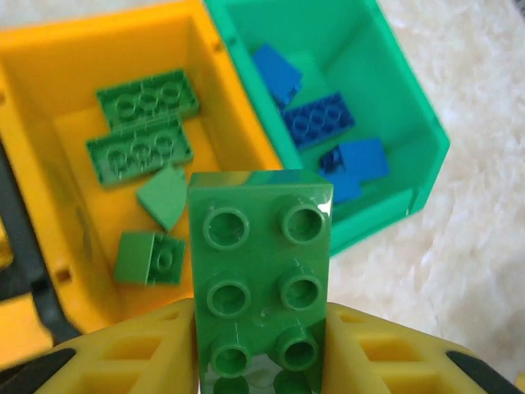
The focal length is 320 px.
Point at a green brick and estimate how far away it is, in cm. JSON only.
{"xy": [156, 144], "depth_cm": 21.8}
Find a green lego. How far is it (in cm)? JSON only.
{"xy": [259, 225], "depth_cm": 7.2}
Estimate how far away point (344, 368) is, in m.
0.065
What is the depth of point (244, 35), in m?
0.225
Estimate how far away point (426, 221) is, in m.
0.293
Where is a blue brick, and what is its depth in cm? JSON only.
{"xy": [281, 77], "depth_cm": 24.2}
